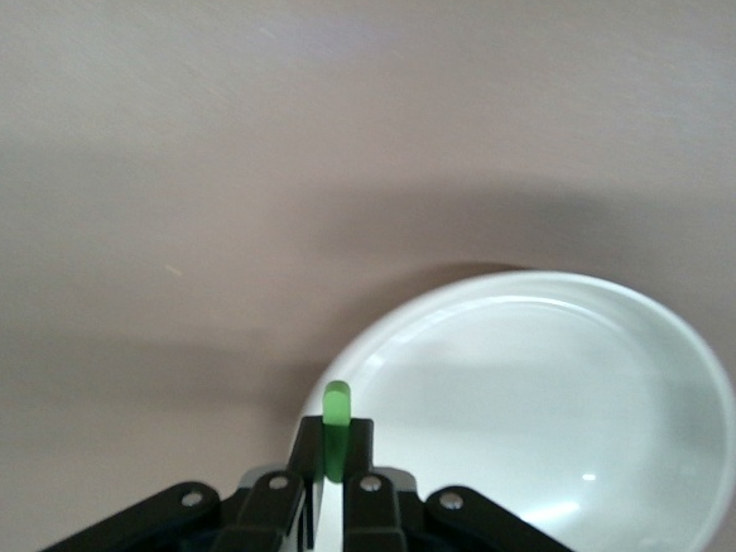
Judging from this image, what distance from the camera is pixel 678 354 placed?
21.0cm

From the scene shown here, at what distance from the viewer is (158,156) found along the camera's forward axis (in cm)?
19.9

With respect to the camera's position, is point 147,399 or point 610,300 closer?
point 610,300

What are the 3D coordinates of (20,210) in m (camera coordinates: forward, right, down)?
(0.204, -0.146, -0.028)

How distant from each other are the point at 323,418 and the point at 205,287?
94 mm

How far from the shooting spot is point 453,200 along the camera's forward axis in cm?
20.7

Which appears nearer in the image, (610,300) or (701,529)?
(610,300)

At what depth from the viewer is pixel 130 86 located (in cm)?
19.2

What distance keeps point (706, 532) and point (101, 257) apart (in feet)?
0.996

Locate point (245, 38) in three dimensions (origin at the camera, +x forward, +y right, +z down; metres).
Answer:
(0.188, -0.047, -0.092)

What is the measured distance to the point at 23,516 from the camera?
247 mm

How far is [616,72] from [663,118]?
1.11 inches

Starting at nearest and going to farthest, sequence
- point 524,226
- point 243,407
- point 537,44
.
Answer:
1. point 537,44
2. point 524,226
3. point 243,407

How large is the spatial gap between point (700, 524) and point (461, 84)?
0.231m

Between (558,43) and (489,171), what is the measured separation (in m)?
0.056

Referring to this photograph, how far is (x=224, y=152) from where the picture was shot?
199 mm

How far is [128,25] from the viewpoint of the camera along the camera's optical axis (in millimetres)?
186

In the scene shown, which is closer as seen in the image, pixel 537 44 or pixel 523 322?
pixel 537 44

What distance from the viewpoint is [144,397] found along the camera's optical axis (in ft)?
0.755

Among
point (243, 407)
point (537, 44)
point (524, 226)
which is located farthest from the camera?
point (243, 407)

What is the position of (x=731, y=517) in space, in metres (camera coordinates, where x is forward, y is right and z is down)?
(0.256, 0.192, 0.127)

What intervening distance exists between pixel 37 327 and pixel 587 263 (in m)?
0.248

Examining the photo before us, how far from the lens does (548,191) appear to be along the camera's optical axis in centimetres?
20.7
